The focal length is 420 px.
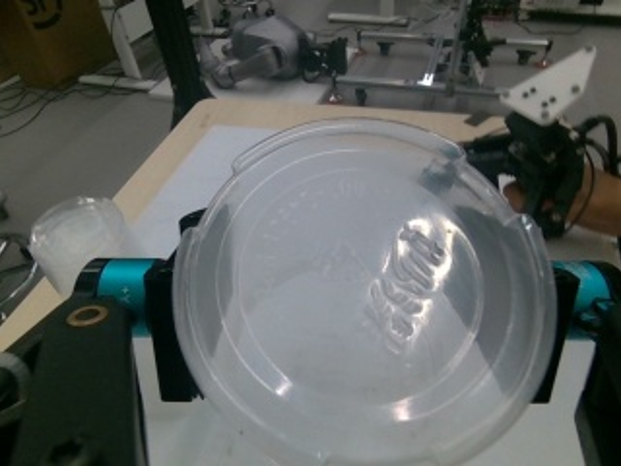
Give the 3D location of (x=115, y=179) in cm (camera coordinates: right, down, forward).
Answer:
(-76.8, -21.0, 163.9)

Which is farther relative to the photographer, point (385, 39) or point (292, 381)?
point (385, 39)

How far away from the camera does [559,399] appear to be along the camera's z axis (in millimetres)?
322

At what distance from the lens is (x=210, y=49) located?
2.248m

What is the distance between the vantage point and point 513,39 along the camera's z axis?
6.901 ft

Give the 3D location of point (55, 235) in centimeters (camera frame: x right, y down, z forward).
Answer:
(-13.0, 0.1, 21.1)

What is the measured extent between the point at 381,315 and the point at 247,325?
0.081 ft

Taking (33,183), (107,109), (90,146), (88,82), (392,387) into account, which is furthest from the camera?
(88,82)

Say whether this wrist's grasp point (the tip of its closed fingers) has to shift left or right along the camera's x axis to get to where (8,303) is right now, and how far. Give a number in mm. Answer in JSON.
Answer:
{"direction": "left", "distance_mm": 804}

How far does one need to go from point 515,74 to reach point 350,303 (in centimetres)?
228.2

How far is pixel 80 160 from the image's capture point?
1.747 metres

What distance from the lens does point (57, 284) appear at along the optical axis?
0.222m

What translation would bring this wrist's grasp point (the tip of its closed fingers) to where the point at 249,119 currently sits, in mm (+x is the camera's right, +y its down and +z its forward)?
(-106, -190, 561)

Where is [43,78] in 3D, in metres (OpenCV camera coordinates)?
(-1.416, -0.819, 2.193)

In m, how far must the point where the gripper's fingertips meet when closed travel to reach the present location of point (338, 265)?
0.032

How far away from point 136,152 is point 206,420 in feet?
5.423

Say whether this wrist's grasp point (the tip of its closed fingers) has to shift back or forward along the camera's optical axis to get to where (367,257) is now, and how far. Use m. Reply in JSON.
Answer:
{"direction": "back", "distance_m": 0.032}

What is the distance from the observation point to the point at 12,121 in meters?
2.025

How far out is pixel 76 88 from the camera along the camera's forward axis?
88.00 inches

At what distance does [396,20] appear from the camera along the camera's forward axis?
2452 millimetres

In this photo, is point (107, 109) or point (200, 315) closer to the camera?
point (200, 315)

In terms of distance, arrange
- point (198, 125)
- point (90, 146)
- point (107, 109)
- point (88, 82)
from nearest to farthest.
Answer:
point (198, 125), point (90, 146), point (107, 109), point (88, 82)

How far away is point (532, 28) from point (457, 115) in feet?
7.087

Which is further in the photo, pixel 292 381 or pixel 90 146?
pixel 90 146

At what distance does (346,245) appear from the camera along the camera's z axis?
0.082 m

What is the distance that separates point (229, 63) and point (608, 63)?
69.57 inches

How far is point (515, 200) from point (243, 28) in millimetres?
1877
